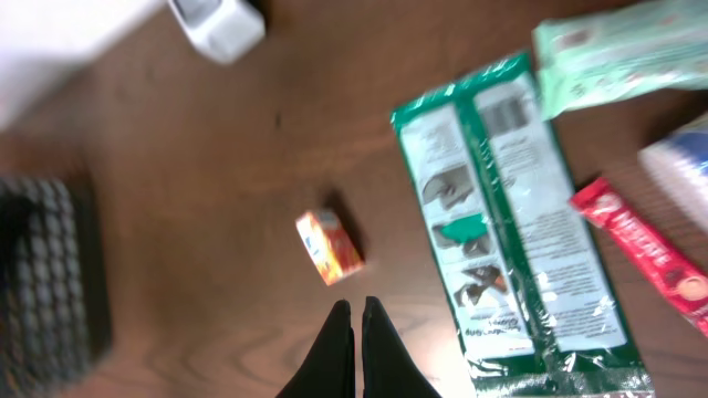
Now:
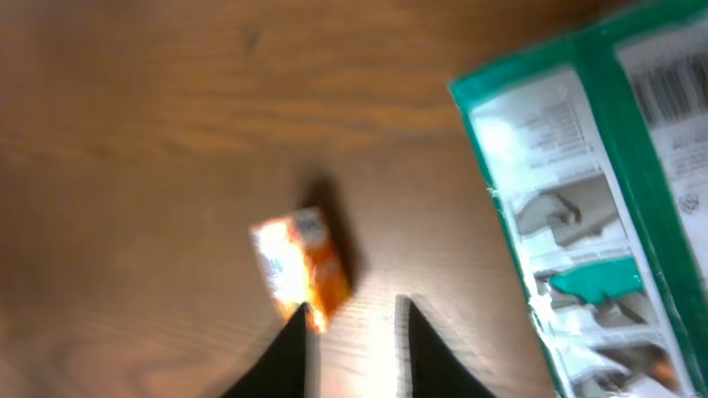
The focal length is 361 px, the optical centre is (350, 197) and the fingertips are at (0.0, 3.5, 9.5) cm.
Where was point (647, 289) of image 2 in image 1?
[489, 232]
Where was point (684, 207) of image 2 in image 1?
[508, 183]
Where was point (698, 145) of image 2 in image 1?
[514, 147]
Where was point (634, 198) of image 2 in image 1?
[481, 178]
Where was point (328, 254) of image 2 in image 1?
[339, 234]
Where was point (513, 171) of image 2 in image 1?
[420, 165]
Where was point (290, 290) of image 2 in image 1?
[318, 255]
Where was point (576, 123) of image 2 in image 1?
[452, 135]
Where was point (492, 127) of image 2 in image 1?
[410, 139]
